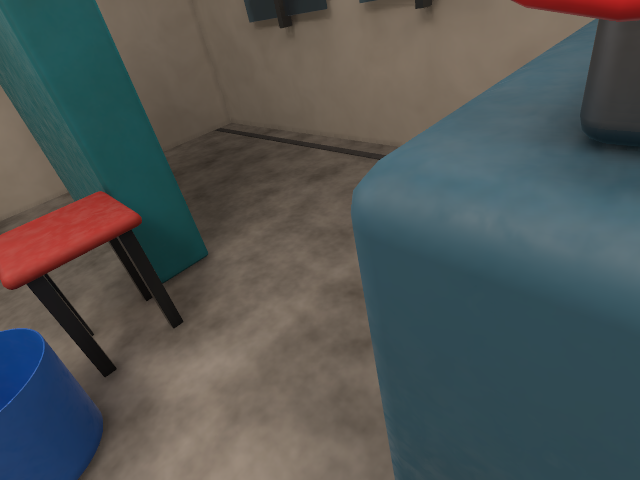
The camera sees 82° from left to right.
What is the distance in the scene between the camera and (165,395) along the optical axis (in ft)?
4.32

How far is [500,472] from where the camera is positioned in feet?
1.13

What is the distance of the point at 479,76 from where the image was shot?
6.906 ft

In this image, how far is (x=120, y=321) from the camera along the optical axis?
1.70 meters

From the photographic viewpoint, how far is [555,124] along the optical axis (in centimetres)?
29.4

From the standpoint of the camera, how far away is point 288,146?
323.8cm

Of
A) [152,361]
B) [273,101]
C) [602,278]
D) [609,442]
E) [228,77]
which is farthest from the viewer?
[228,77]

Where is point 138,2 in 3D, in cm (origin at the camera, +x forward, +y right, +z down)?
(331.3, -162.7, -212.8)

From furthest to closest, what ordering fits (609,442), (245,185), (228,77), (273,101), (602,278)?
(228,77) → (273,101) → (245,185) → (609,442) → (602,278)

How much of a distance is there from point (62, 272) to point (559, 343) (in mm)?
2565

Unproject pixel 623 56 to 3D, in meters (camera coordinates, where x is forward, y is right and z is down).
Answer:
(0.212, 0.174, -0.105)

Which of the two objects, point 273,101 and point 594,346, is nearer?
point 594,346

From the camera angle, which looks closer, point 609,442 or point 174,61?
point 609,442

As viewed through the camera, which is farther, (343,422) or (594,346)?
(343,422)

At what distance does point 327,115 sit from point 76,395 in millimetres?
2632

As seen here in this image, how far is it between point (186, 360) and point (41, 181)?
275.7 centimetres

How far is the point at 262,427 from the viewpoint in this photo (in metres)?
1.15

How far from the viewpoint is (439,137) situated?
31.7 centimetres

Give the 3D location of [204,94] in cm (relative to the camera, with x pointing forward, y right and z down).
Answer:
(397.0, -124.0, -156.3)

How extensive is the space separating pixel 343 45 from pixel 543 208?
2.79 metres

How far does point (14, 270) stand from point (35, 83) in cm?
77.9

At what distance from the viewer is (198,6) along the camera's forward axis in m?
3.59

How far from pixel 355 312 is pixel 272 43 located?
8.621 feet
